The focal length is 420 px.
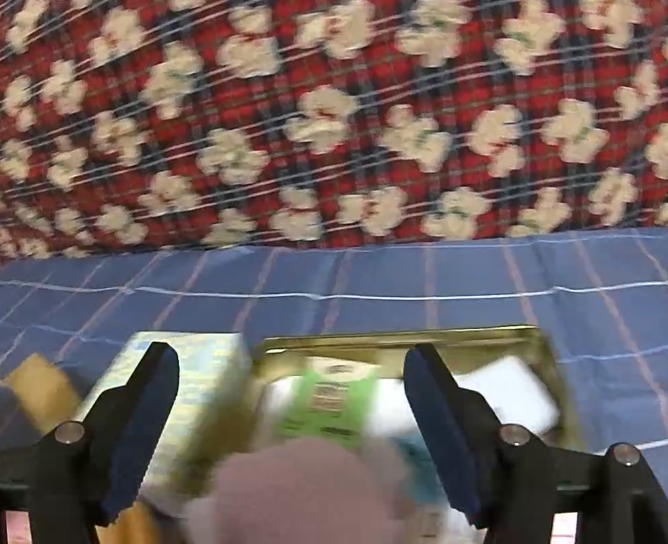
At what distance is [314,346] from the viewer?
0.280 m

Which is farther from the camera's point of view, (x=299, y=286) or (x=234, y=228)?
(x=234, y=228)

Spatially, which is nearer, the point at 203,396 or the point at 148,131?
the point at 203,396

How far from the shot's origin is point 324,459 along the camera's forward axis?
17.6 cm

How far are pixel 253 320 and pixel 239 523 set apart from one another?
0.253 meters

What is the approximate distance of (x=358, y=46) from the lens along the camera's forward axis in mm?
360

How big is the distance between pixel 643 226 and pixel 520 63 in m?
0.261

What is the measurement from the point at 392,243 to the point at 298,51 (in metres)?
0.241

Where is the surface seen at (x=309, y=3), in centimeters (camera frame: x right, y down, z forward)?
(-1.7, -25.4, 33.7)

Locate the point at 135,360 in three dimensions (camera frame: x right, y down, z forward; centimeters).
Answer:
(-13.9, 6.5, 26.7)

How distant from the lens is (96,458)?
6.6 centimetres

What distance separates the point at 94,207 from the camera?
49.4cm

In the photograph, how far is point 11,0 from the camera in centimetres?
33.3

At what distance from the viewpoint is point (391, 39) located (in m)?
0.354

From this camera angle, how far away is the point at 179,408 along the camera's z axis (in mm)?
228

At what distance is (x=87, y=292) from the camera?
46.6 centimetres

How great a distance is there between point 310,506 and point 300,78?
0.369 m

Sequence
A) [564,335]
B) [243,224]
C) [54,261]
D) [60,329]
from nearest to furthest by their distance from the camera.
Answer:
[564,335] → [60,329] → [243,224] → [54,261]

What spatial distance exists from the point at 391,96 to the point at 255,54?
0.143 meters

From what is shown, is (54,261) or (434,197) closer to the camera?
(434,197)

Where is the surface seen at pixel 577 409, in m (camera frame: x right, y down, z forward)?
(0.173, 0.098, 0.246)

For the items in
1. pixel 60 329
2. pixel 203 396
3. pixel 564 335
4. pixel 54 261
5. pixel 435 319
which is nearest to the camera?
pixel 203 396

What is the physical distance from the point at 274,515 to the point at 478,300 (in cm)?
28.3
